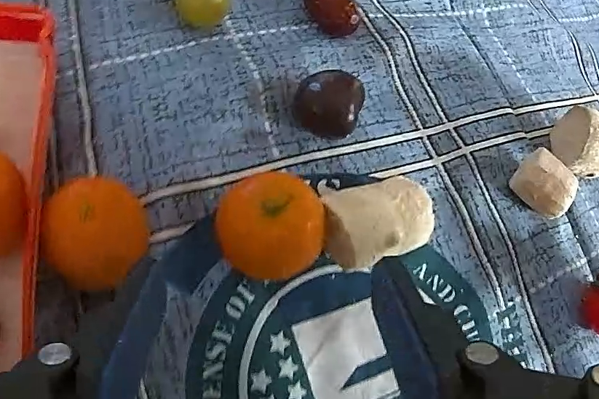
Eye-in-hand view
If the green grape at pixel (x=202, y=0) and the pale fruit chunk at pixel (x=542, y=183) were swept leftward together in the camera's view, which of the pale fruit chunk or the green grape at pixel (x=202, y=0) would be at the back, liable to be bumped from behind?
the pale fruit chunk
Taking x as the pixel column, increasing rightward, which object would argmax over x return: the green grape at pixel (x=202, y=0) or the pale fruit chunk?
the pale fruit chunk
